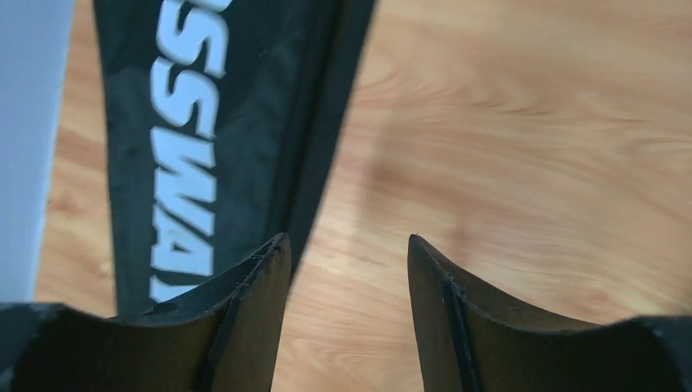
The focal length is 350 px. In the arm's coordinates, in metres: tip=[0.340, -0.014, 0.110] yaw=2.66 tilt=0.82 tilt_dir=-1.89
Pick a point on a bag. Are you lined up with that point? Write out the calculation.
Bag: pixel (229, 71)
Spot straight below the gripper: (372, 214)
Error right in the picture: about -0.096 m
Error up in the picture: about 0.094 m
Picture right, in the arm's axes = (cos(yaw), sin(yaw)) = (cos(2.66), sin(2.66)) = (-0.886, 0.463)
Picture up, in the arm's axes = (-sin(yaw), cos(yaw)) = (-0.463, -0.886)
Move = error right * picture right + error up * picture up = -0.096 * (-0.886, 0.463) + 0.094 * (-0.463, -0.886) = (0.042, -0.128) m
Goal = tip + move = (0.340, -0.014) + (0.042, -0.128) = (0.382, -0.142) m
Length of the move = sqrt(0.042^2 + (-0.128)^2) = 0.135 m
Lined up (within 0.02 m)? 0.135 >= 0.02, so no
